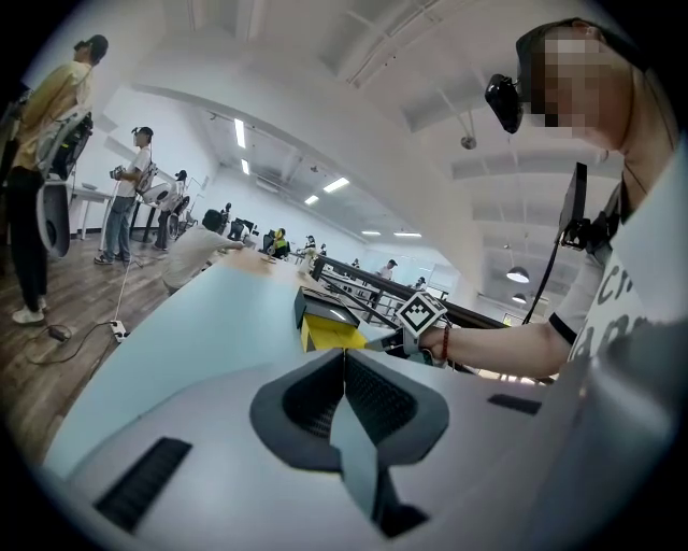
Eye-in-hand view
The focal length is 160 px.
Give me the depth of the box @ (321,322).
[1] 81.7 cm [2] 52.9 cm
[2]

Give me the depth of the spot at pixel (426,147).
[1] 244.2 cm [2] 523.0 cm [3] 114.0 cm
[1]

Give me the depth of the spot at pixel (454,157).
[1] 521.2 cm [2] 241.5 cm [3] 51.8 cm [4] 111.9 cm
[2]

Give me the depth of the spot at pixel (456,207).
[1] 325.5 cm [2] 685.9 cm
[1]

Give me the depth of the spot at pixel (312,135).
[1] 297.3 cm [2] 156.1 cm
[2]

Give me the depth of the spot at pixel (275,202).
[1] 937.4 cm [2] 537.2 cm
[2]

